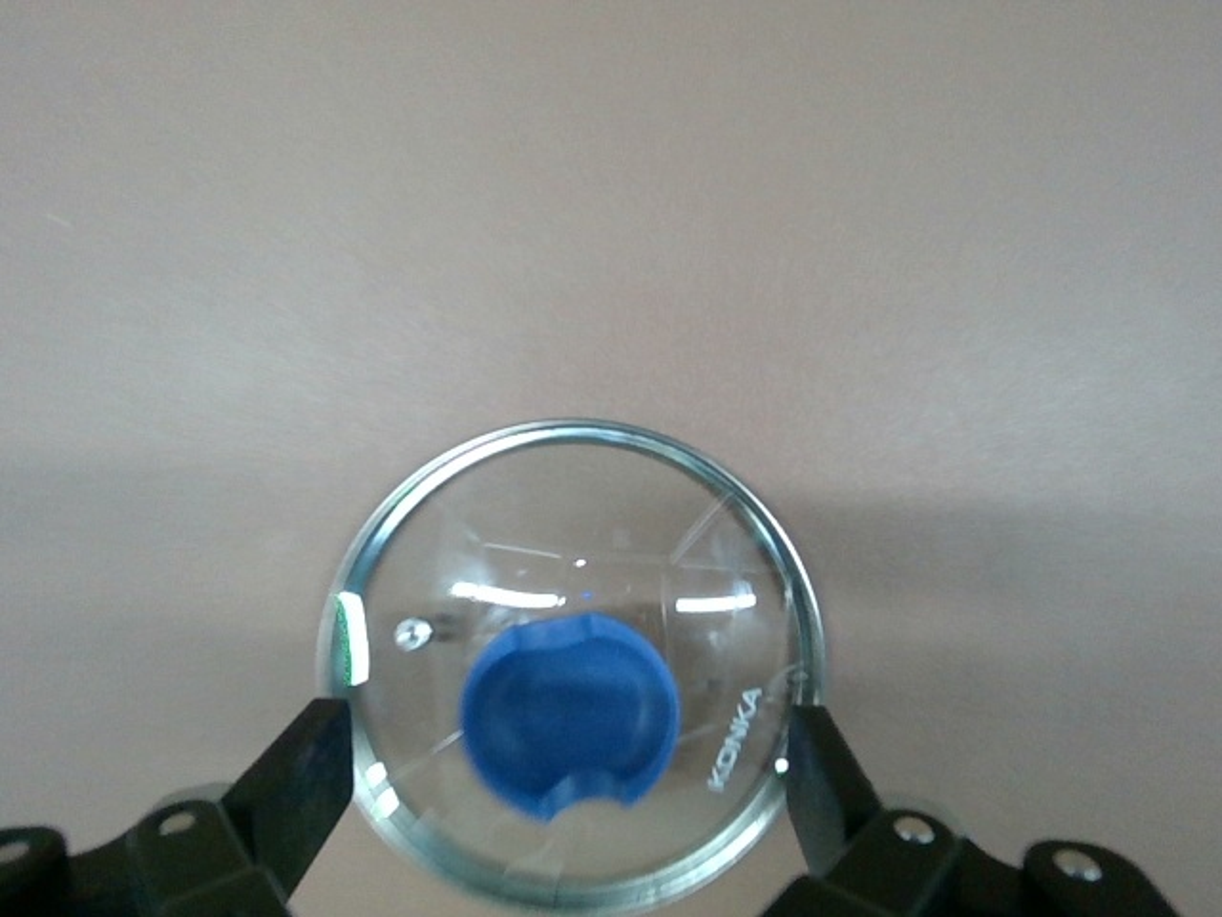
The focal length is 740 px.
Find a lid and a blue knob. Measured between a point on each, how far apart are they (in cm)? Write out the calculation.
Lid: at (575, 574), depth ≈ 26.0 cm
Blue knob: at (571, 719), depth ≈ 21.2 cm
Difference in the image plane ≈ 3.5 cm
Depth difference = 26.0 - 21.2 = 4.8 cm
Straight-line distance = √(difference in the image plane² + depth difference²) = √(3.5² + 4.8²) = 5.9 cm
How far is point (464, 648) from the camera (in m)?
0.260
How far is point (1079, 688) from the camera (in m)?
0.263
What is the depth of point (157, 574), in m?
0.258
